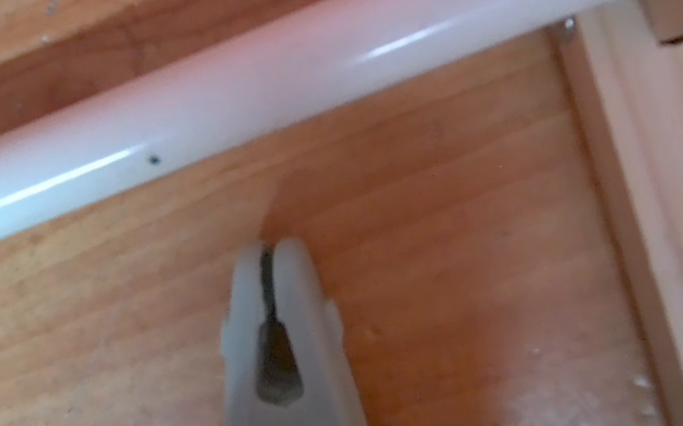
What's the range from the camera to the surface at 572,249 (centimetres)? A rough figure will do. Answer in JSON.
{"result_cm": 9}
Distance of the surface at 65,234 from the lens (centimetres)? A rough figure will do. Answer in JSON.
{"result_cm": 10}
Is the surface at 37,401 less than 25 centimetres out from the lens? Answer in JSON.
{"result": true}
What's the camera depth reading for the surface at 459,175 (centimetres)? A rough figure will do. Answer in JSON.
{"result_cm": 9}
